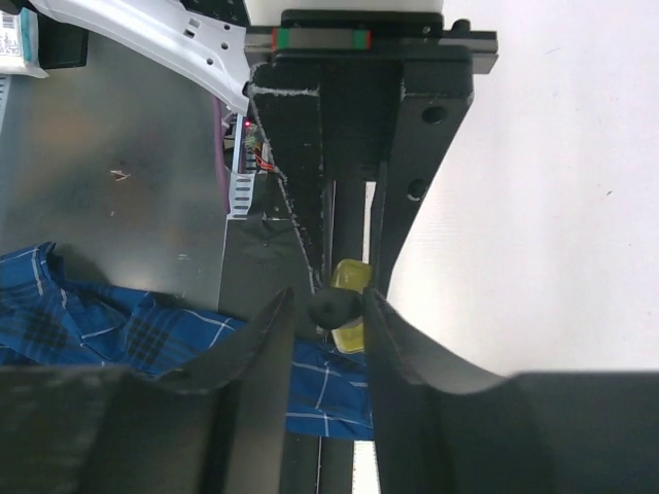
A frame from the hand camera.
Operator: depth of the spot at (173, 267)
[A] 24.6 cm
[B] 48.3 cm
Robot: B
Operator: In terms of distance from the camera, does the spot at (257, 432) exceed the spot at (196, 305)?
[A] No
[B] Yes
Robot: A
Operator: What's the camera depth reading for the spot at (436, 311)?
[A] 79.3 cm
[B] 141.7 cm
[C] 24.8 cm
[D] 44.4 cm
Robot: D
